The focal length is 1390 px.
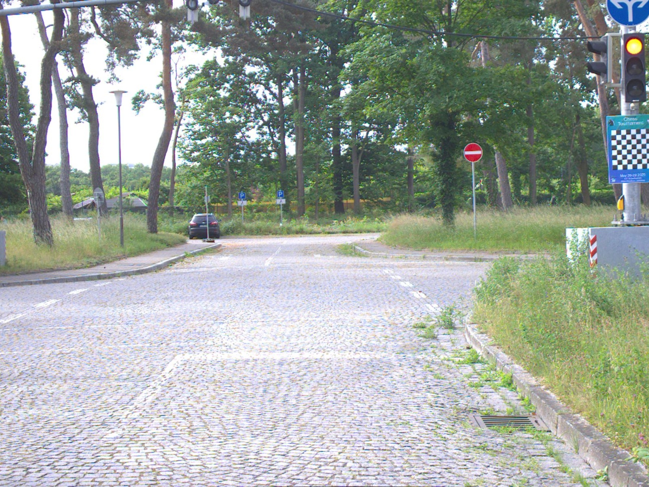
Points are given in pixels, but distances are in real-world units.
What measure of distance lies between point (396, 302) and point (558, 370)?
32.6 ft

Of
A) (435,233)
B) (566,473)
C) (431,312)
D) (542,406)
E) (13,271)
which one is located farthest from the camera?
(435,233)

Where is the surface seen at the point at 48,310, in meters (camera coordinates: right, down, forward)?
(-4.22, 1.02, 21.30)

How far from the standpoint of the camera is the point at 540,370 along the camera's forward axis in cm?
1192

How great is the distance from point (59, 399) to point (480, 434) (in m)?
3.51

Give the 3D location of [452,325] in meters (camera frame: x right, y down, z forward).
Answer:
(1.60, 1.01, 17.25)

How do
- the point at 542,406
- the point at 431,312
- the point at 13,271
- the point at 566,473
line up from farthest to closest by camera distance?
the point at 13,271 > the point at 431,312 > the point at 542,406 > the point at 566,473

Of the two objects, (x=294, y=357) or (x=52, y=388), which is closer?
(x=52, y=388)

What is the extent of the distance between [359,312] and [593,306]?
625 centimetres

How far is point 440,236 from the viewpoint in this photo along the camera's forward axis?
4671 centimetres

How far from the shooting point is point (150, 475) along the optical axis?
7829 millimetres

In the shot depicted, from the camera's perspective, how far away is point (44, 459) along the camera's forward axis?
8345mm

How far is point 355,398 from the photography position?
11.0 m

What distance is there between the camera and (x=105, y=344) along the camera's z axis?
15.8 m

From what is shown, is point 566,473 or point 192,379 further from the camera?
point 192,379

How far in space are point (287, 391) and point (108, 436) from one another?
8.01 feet

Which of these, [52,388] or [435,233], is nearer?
[52,388]

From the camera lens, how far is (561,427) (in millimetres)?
9937

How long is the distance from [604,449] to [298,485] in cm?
209

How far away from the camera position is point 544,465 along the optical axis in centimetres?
863

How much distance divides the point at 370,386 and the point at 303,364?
5.64 ft

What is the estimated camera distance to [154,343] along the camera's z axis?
51.4 ft

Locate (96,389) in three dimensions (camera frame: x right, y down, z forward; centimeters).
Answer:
(-192, 122, 1174)
